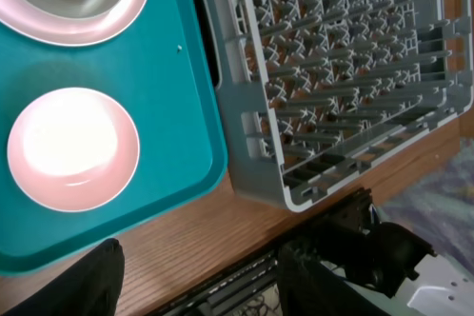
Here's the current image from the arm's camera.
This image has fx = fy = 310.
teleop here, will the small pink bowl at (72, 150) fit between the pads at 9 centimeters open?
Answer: Nope.
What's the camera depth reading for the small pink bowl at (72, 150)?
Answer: Approximately 33.2 centimeters.
